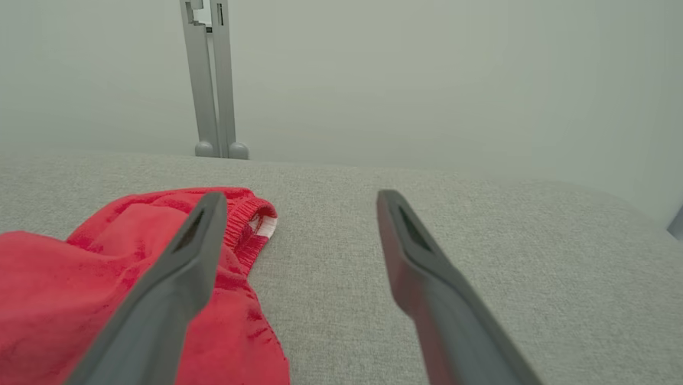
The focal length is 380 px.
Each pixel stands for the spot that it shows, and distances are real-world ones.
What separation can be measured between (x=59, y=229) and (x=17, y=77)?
587 millimetres

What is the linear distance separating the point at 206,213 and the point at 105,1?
69.7 centimetres

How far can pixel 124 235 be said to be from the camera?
19.7 centimetres

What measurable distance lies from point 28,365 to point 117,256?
0.058m

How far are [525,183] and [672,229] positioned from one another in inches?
24.05

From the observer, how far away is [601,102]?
708 mm

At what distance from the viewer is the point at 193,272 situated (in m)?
0.081

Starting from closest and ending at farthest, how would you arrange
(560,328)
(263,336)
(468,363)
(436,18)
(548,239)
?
(468,363)
(263,336)
(560,328)
(548,239)
(436,18)

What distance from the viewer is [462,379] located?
0.065m

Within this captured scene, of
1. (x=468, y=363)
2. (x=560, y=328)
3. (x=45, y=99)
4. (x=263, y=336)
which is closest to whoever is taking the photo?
(x=468, y=363)

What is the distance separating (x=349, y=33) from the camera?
62.9cm

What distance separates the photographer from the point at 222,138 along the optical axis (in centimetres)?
73.5

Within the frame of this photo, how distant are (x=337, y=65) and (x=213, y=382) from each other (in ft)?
1.927

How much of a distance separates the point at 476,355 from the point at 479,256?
28.4 cm

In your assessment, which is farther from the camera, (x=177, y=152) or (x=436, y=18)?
(x=177, y=152)

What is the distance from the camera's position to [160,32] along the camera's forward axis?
0.617 metres

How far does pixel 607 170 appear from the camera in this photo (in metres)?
0.782

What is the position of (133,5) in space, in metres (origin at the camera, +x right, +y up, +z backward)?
(-0.354, 0.321, -0.589)

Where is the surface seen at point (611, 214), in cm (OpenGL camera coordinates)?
(27.6, -2.2, -42.9)

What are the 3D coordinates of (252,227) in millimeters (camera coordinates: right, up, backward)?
(-71, -28, -298)

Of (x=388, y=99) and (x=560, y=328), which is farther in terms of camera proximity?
(x=388, y=99)

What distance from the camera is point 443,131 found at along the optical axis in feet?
2.401

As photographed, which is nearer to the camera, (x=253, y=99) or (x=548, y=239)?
(x=548, y=239)
